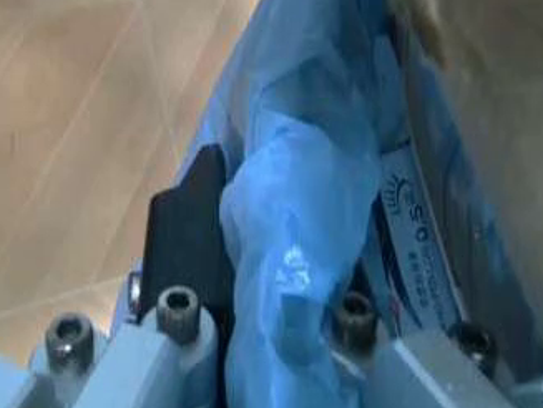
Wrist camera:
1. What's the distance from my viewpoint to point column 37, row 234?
I'd estimate 78.0cm.
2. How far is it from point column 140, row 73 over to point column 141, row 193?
Best guess: 17.4cm.
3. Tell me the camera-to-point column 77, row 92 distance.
Roughly 86.9cm from the viewpoint.
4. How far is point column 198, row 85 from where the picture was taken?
It's about 99.3cm away.
